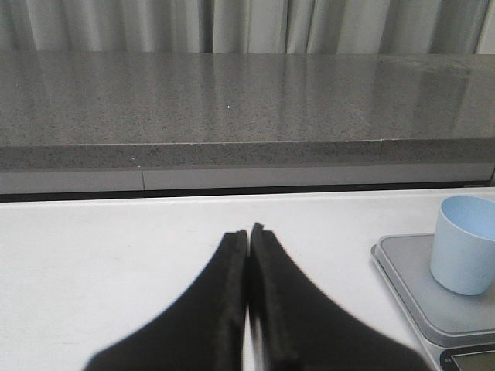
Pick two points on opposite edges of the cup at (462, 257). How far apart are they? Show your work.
True size ≈ 10.0 cm
Edges: (462, 195), (462, 294)
Apparent size = 294 − 195 = 99 px
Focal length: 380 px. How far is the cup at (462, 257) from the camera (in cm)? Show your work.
Distance from the camera = focal length × true size ÷ apparent size = 380 × 10.0 ÷ 99 = 38.4 cm
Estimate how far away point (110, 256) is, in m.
0.486
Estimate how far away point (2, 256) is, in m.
0.480
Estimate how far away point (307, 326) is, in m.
0.068
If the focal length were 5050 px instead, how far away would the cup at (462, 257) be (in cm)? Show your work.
Distance from the camera = focal length × true size ÷ apparent size = 5050 × 10.0 ÷ 99 = 510.1 cm
